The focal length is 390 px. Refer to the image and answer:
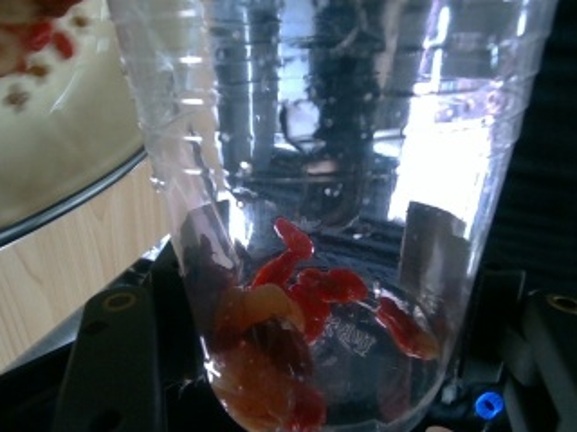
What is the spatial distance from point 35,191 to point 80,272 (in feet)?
0.735

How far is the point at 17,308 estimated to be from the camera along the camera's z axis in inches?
9.51

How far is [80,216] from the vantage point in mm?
277

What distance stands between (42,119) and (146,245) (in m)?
0.275

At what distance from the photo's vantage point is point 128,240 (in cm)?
33.9

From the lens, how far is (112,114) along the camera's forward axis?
120 millimetres

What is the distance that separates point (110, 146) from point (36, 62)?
0.029 meters

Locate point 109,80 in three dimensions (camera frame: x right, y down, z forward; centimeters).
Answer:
(-5.7, -4.4, 12.3)

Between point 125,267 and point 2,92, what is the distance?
26.6cm

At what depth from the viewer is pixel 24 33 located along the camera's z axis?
0.308ft

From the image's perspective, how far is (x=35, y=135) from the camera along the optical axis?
10.5 cm

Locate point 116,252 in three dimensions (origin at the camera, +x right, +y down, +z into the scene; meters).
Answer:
(-0.145, 0.031, 0.326)

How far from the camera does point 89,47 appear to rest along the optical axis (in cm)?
12.0

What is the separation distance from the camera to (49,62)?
0.361 ft

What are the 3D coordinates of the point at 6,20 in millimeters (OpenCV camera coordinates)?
(-65, -45, 87)

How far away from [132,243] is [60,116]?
0.819ft

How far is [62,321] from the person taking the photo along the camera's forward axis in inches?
11.05
